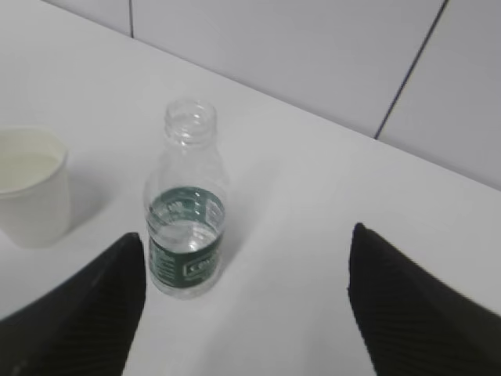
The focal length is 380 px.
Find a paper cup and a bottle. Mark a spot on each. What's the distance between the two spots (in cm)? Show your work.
Paper cup: at (30, 187), depth: about 28.2 cm
Bottle: at (186, 214), depth: about 25.7 cm
Difference in the image plane: about 11.9 cm
Depth difference = 28.2 - 25.7 = 2.5 cm
Straight-line distance = sqrt(difference in the image plane^2 + depth difference^2) = sqrt(11.9^2 + 2.5^2) = 12.2 cm
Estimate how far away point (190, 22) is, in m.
0.554
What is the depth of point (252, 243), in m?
0.371
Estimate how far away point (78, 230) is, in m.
0.357
